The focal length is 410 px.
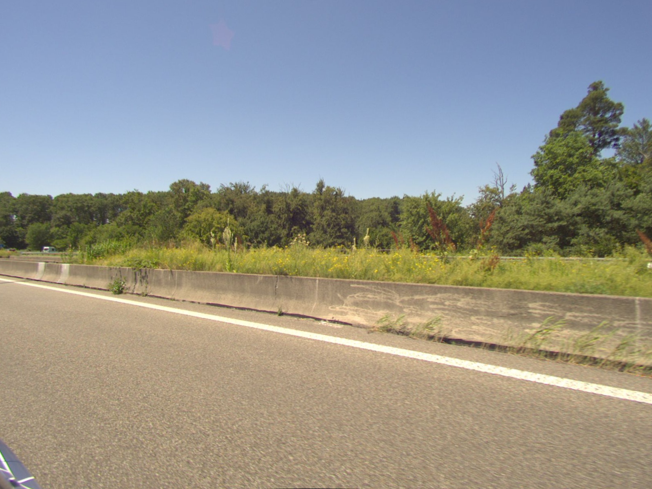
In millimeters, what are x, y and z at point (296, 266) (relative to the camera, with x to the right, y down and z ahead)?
(-641, 466, 8719)

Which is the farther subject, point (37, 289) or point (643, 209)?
point (643, 209)

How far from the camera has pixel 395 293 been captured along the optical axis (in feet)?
22.7

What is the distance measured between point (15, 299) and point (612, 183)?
156 ft

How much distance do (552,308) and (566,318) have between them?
0.65 feet

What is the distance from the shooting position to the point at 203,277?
10289 mm

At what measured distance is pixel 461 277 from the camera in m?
6.61

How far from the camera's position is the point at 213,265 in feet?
36.0

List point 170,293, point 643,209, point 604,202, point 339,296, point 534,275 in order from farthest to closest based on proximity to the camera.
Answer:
1. point 604,202
2. point 643,209
3. point 170,293
4. point 339,296
5. point 534,275

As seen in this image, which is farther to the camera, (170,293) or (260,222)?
(260,222)

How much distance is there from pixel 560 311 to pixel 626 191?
3720 centimetres

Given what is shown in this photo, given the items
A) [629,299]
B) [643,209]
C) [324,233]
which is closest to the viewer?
[629,299]

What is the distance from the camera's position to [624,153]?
242 ft

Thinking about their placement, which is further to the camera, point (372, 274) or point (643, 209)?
point (643, 209)

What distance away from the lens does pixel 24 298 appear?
39.1 feet

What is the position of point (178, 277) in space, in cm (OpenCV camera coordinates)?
(-402, 89, 1099)

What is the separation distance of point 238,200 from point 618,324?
7729cm

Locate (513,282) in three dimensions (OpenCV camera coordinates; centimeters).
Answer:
(282, 56, 623)

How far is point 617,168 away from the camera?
41.2 m

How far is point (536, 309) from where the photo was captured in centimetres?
565

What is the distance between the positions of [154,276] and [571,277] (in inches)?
411

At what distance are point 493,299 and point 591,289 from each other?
1.19 metres

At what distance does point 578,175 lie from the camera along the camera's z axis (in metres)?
41.5
